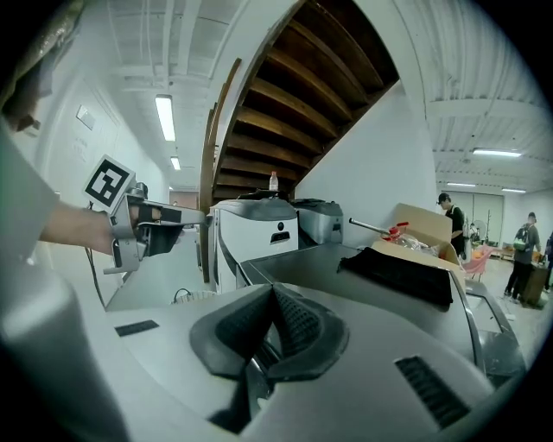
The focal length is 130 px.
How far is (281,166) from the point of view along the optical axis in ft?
5.586

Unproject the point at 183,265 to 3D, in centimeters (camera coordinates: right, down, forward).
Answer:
(-162.0, 80.4, 195.1)

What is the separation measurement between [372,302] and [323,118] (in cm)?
159.7

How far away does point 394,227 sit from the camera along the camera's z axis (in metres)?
0.667

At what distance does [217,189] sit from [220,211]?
40.35 inches

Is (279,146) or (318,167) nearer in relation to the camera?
(279,146)

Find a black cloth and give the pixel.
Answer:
(402, 274)

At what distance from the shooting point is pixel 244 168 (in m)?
1.439

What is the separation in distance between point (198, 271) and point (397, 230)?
2432 millimetres

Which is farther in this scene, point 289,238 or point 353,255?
point 289,238

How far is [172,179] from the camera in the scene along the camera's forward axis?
3.691 meters

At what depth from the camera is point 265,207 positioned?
0.728 m

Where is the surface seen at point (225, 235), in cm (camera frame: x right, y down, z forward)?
(-29.7, 9.2, 74.8)

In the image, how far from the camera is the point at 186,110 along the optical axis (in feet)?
4.888

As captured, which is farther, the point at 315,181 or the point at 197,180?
the point at 197,180

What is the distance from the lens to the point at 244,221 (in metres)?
0.675

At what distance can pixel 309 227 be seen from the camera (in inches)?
47.65

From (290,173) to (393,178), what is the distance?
4.171 ft
